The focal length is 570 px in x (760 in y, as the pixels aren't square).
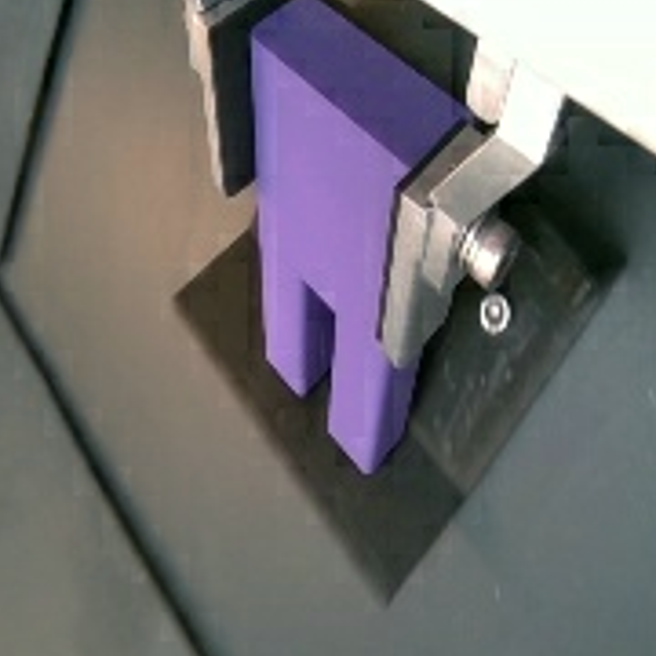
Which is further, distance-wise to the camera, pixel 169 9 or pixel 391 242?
pixel 169 9

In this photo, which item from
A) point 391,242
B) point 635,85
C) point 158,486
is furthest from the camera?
point 158,486

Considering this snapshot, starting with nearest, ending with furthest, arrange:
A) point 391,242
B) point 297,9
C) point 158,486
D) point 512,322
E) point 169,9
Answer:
1. point 391,242
2. point 297,9
3. point 512,322
4. point 169,9
5. point 158,486

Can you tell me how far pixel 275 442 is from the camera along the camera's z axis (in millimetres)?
206

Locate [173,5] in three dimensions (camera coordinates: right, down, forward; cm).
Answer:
(-7.2, -11.2, 26.2)

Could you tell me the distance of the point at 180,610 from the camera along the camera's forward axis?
29.4cm

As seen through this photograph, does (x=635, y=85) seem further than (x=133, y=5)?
No

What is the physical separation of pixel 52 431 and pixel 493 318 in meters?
0.255

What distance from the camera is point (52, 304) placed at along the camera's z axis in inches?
13.04

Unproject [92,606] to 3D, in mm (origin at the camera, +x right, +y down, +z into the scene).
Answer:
(-122, 109, 284)

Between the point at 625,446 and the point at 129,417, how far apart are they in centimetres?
23.5

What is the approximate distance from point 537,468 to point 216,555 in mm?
157

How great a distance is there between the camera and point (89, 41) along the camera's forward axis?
0.968 ft

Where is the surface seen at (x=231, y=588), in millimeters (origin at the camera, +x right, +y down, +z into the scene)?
(-47, 96, 273)

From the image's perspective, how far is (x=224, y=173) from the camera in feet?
0.508

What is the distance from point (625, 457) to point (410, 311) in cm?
9.9

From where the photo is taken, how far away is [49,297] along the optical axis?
33.3cm

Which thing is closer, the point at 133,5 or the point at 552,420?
the point at 552,420

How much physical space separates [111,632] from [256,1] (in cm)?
24.4

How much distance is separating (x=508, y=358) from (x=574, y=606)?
0.218 feet

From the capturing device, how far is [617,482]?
0.598 feet

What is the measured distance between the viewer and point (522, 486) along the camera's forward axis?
0.197 m

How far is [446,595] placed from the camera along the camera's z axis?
0.705ft
